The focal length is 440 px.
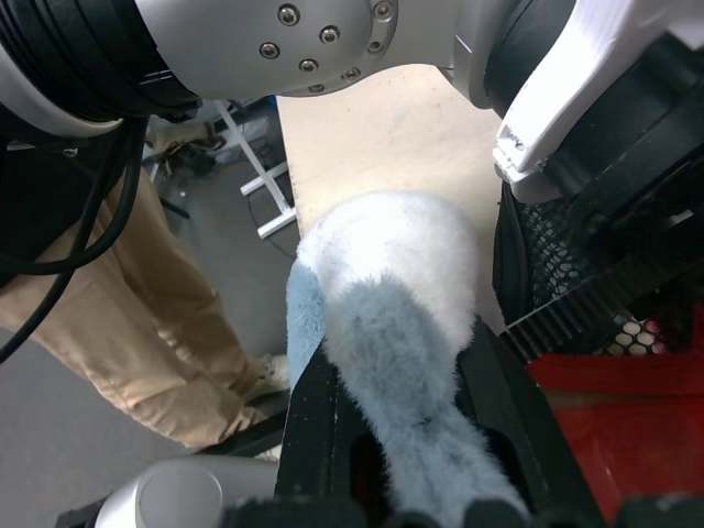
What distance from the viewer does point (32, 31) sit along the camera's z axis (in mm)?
102

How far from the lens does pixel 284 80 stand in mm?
120

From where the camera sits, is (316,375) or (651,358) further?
(651,358)

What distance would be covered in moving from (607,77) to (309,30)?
6.8 cm

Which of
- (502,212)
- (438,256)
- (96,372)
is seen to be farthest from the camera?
(96,372)

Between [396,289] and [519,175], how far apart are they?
0.041 metres

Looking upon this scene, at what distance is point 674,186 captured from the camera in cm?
8.1

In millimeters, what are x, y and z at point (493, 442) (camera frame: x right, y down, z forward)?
(20, 25, 60)

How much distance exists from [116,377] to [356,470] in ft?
2.562

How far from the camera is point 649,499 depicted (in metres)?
0.048

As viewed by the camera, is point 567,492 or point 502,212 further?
point 502,212

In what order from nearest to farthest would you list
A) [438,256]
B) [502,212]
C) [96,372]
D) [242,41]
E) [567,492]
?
1. [567,492]
2. [438,256]
3. [242,41]
4. [502,212]
5. [96,372]

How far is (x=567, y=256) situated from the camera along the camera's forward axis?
0.139 metres

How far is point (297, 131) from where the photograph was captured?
0.332 m

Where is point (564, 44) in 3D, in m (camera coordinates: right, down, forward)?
(0.039, -0.039, 0.077)

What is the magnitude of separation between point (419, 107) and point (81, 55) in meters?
0.218

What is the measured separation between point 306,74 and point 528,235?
0.091m

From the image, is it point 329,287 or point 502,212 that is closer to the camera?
point 329,287

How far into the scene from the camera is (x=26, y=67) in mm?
107

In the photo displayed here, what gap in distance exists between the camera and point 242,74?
0.380 feet

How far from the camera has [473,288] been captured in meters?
0.082

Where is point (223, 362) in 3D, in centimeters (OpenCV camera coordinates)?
(-27.2, 21.7, 96.0)

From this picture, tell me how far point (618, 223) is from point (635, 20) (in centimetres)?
3.7
